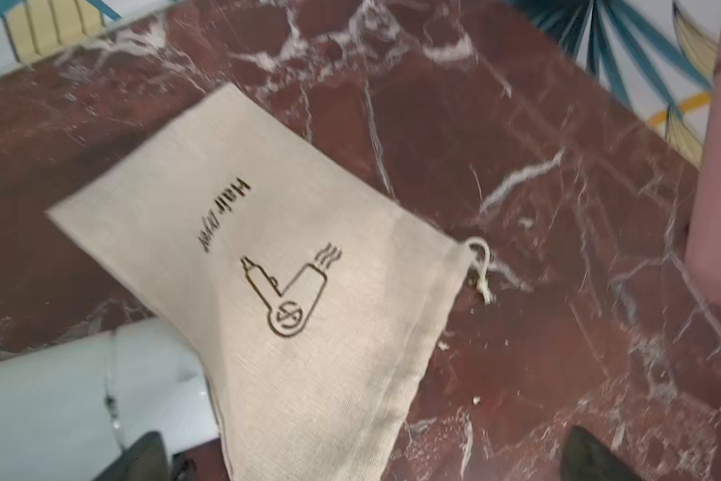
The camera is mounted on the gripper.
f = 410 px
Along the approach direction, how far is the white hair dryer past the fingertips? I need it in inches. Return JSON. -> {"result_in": 2.4}
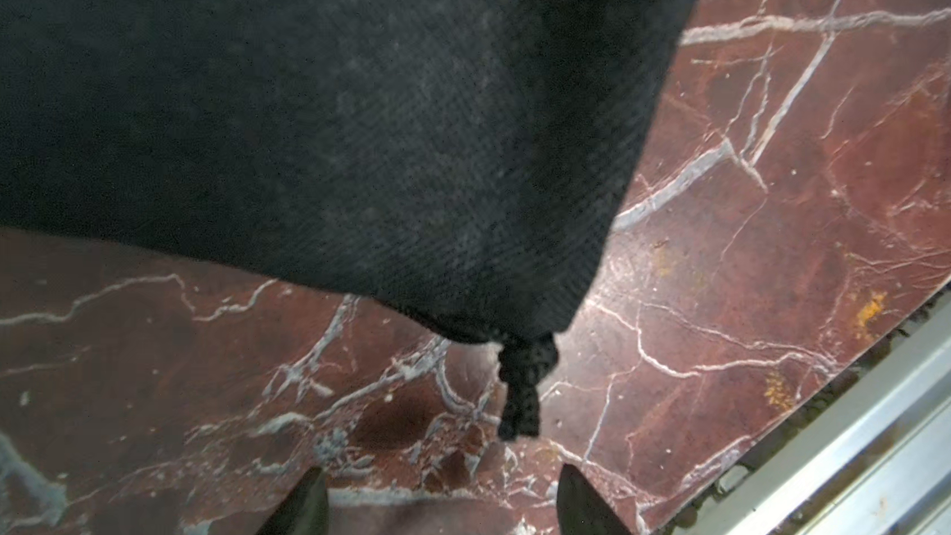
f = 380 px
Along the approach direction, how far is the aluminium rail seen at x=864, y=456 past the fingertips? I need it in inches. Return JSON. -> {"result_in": 1.3}
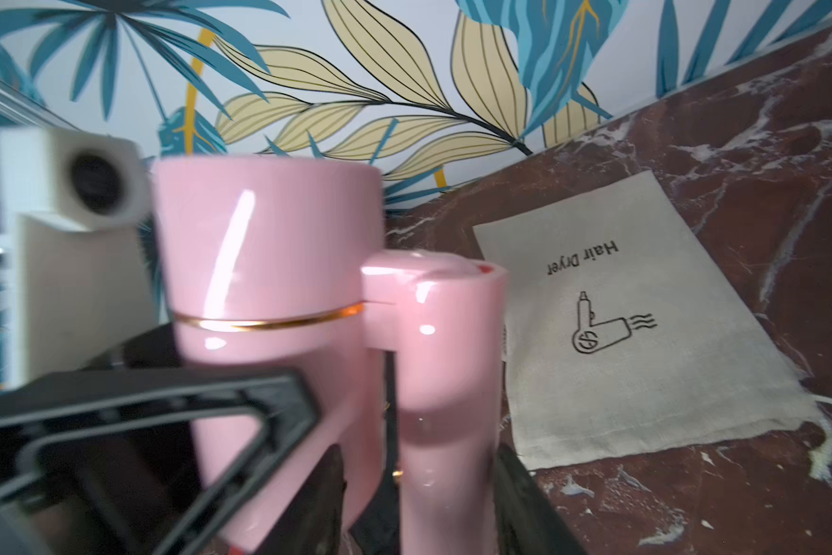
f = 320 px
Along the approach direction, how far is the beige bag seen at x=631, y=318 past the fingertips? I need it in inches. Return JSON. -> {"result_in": 7.7}
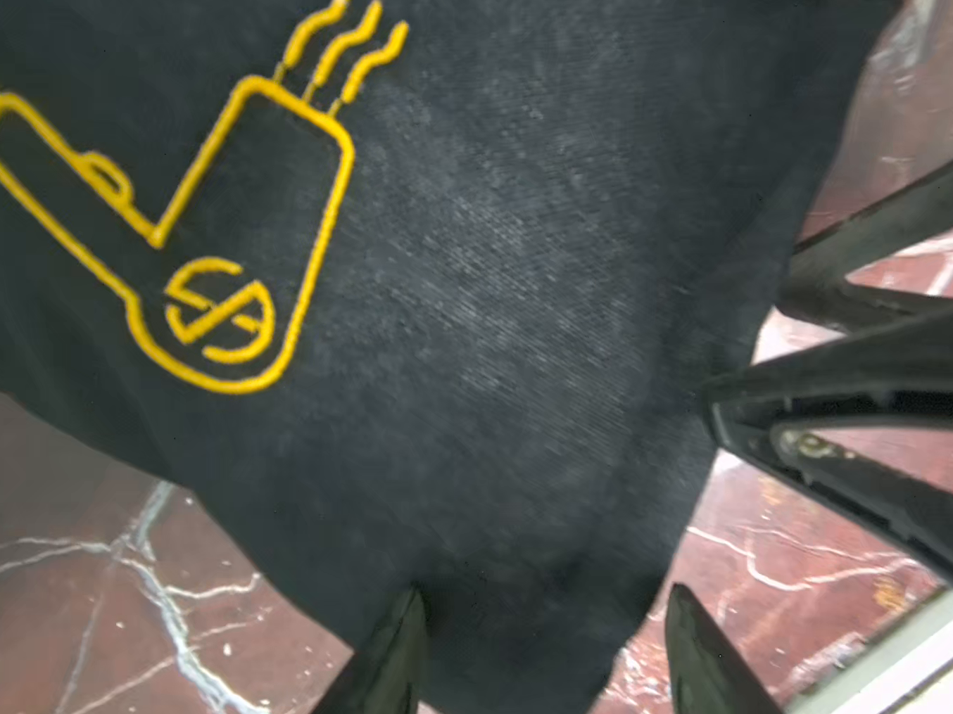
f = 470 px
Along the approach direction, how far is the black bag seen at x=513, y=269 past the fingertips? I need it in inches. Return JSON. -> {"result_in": 1.1}
